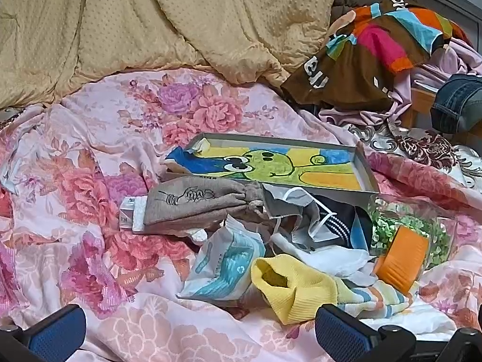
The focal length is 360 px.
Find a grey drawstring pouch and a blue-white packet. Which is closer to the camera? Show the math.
Grey drawstring pouch: at (196, 203), depth ≈ 41.7 cm
Blue-white packet: at (224, 269), depth ≈ 31.9 cm
Depths: 31.9 < 41.7
Closer to the camera: blue-white packet
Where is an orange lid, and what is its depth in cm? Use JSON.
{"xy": [403, 255], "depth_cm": 33.0}
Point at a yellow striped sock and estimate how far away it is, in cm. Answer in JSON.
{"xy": [291, 283], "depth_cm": 31.6}
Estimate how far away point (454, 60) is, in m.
0.76
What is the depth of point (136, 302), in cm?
30.3
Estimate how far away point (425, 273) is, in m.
0.39
